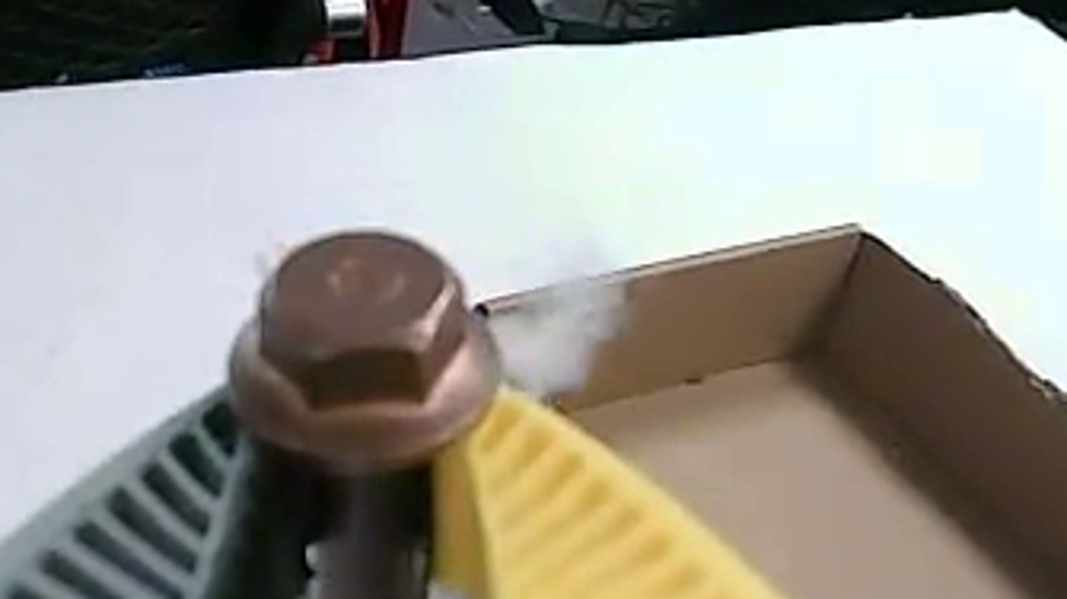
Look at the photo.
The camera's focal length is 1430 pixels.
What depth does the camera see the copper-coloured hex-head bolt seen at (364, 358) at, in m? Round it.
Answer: 0.11 m
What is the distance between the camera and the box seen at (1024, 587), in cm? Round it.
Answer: 46 cm
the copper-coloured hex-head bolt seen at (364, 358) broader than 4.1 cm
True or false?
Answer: False
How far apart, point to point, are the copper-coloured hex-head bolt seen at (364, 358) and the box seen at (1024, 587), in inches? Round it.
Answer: 16 in
